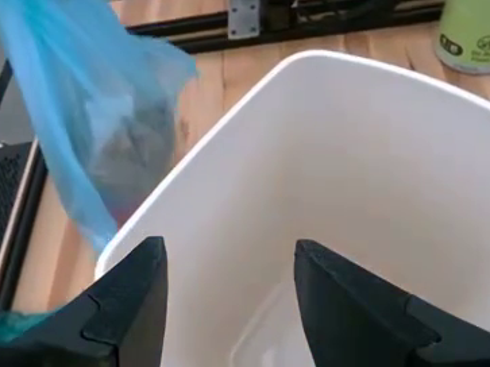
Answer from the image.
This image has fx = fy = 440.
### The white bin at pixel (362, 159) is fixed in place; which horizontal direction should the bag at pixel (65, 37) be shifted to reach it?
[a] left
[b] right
[b]

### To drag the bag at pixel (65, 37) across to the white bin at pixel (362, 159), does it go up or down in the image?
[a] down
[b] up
[a]

